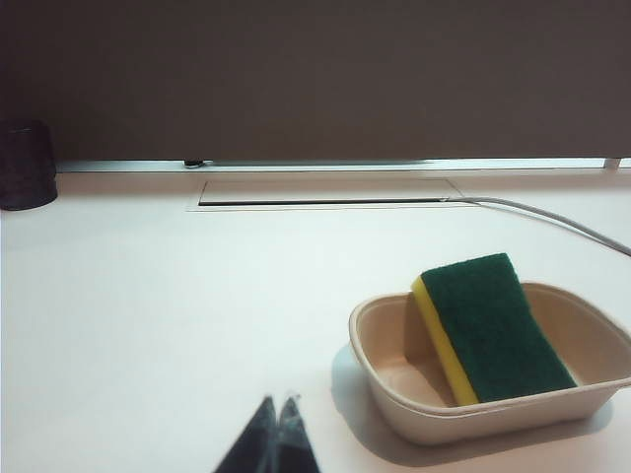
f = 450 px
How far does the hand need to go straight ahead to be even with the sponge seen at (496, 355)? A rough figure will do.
Roughly 15 cm.
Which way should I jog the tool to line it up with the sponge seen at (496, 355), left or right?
Right, as far as I can tell.
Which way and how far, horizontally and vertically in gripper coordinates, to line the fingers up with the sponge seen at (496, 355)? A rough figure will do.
Move 12 cm right and 12 cm down.
